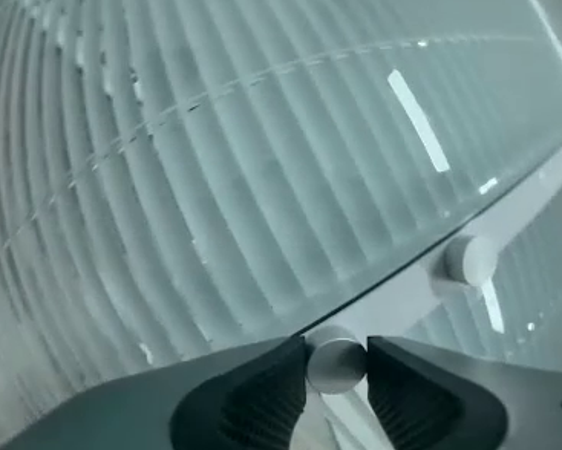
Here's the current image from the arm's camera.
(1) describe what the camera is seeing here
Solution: Two dark gripper fingers close around a pale round knob-like piece on a light strip, with a glossy ribbed surface behind and a second similar round piece to the right.
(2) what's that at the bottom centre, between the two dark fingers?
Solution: It's a round, pale knob-like piece with a smooth face.
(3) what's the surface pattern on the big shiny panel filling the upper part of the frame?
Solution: Parallel curved ridges
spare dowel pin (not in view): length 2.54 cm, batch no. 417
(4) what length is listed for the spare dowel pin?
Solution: 2.54 cm
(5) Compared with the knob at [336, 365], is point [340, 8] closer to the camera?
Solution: No
